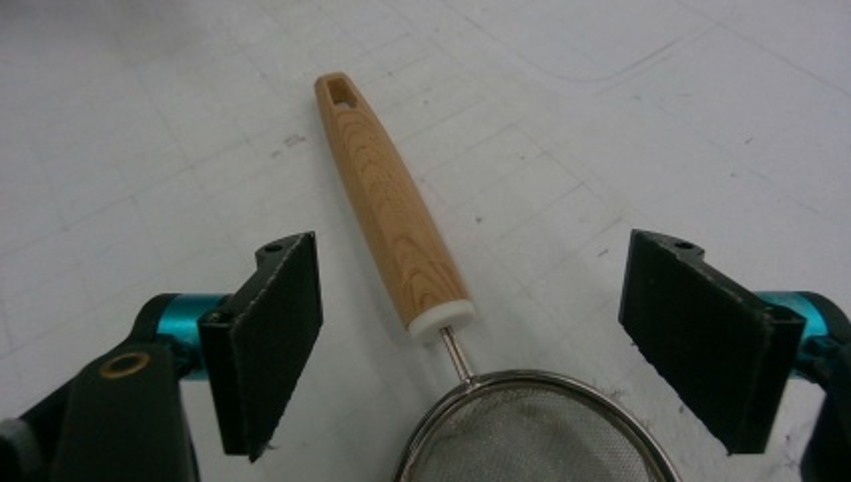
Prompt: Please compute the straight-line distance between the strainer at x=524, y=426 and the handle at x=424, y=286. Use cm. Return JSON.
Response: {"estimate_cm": 4.6}

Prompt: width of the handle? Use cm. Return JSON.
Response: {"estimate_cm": 2.2}

